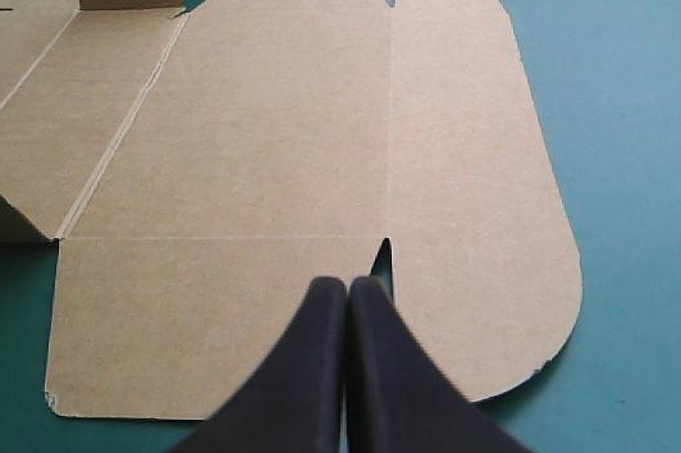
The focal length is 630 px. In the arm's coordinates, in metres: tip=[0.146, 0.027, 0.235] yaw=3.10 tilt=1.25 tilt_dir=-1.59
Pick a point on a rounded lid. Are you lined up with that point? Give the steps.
Rounded lid: at (316, 135)
Spot straight below the gripper: below the picture
Gap right in the picture ≈ -0.027 m
Gap up in the picture ≈ 0.264 m
Picture right, in the arm's axes = (cos(yaw), sin(yaw)) = (cos(3.10), sin(3.10)) = (-0.999, 0.042)
Picture up, in the arm's axes = (-sin(yaw), cos(yaw)) = (-0.042, -0.999)
Move = gap right · picture right + gap up · picture up = -0.027 · (-0.999, 0.042) + 0.264 · (-0.042, -0.999) = (0.016, -0.265) m
New position = tip + move = (0.146, 0.027) + (0.016, -0.265) = (0.162, -0.238) m
Length of the move = √(0.016² + (-0.265)²) = 0.265 m
Lined up (within 0.02 m)? 0.265 ≥ 0.02, so no
